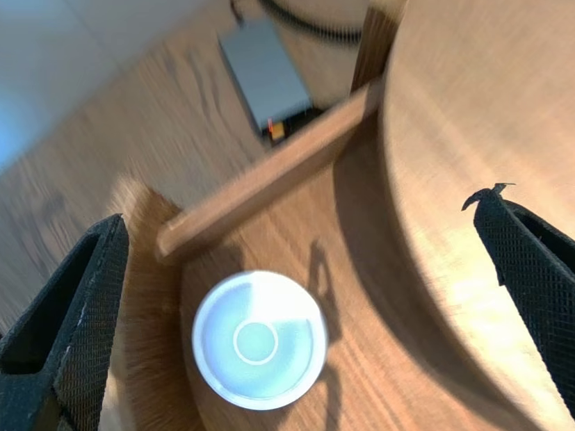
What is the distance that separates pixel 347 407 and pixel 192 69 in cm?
72.1

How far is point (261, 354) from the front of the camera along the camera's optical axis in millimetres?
256

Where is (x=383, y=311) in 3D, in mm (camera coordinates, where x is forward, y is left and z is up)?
(299, -61, -63)

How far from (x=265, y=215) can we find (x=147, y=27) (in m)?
0.58

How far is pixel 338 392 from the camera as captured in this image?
0.29 metres

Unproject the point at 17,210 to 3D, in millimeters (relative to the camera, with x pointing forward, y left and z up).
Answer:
(897, 585, 10)

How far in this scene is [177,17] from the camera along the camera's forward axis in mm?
758

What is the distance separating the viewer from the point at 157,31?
0.75 metres

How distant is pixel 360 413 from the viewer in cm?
28.4

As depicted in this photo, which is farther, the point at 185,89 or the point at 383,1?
the point at 185,89

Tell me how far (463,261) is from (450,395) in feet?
0.38

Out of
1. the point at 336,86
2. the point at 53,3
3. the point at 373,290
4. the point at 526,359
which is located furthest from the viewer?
the point at 336,86

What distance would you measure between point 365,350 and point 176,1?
66.9 cm

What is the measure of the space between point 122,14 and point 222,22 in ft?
0.70

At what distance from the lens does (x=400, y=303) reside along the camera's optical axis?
301 millimetres

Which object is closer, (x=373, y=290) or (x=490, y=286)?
(x=490, y=286)

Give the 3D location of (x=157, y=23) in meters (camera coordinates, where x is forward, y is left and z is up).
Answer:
(0.742, 0.225, 0.331)

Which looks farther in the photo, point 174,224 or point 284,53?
point 284,53

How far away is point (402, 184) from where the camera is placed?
0.727 ft

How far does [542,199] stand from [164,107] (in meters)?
0.73

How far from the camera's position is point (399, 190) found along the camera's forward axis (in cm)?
22.1

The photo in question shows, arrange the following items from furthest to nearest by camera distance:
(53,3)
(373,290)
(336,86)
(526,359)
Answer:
(336,86), (53,3), (373,290), (526,359)

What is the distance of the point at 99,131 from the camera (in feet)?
3.07
